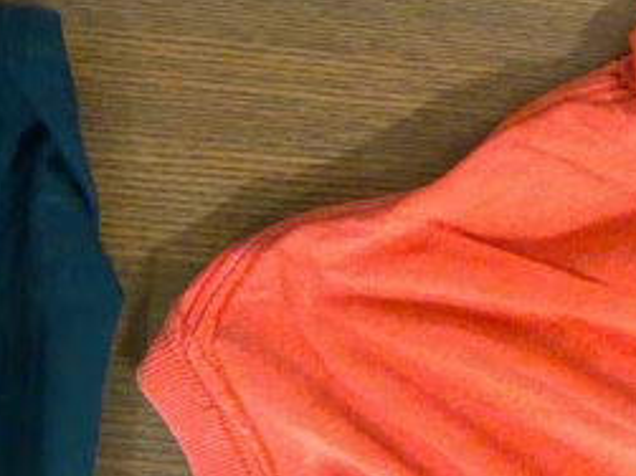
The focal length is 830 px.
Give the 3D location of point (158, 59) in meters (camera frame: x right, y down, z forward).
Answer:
(-0.046, -0.053, 0.244)

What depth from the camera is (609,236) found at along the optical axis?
235mm

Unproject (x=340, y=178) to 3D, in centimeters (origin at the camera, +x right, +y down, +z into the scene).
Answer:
(0.7, -1.8, 24.2)

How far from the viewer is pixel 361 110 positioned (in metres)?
0.243

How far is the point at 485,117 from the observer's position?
9.53 inches

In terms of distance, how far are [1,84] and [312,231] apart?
0.090 metres

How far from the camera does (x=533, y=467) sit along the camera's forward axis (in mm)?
234

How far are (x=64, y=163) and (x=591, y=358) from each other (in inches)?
6.20

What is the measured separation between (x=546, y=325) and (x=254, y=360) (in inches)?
3.29

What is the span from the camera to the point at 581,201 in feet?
0.766

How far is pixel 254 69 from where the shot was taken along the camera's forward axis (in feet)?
0.800

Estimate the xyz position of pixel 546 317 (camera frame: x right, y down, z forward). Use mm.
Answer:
(66, 23, 234)

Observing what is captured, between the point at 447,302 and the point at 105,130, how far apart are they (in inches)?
4.37

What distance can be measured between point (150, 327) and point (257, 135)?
6.3 centimetres

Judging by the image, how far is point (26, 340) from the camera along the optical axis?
226 millimetres

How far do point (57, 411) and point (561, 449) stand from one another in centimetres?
13.9

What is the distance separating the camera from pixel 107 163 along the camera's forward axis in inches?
9.60

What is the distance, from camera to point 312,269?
0.764ft
